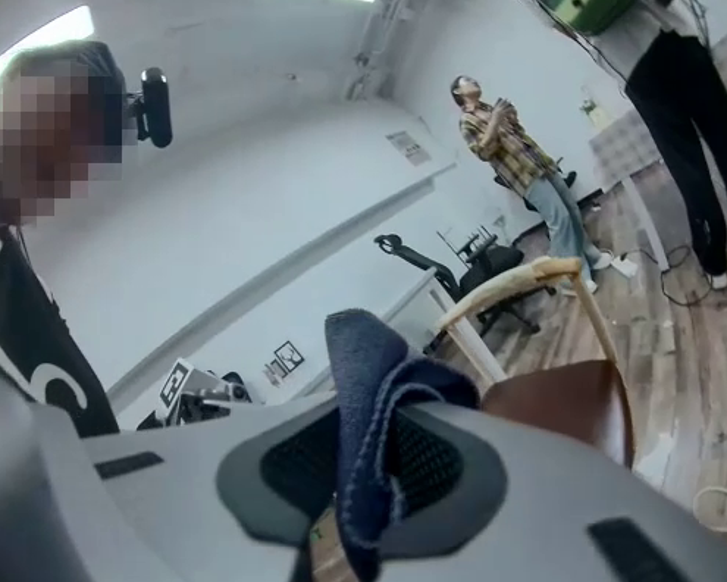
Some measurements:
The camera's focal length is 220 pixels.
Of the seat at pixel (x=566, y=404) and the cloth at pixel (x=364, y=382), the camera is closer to the cloth.
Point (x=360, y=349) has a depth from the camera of 9 centimeters.
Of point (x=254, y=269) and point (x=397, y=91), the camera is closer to point (x=254, y=269).
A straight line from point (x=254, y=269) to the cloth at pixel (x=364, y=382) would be 166 centimeters long.
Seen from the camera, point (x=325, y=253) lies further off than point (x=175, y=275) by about 54 centimeters.
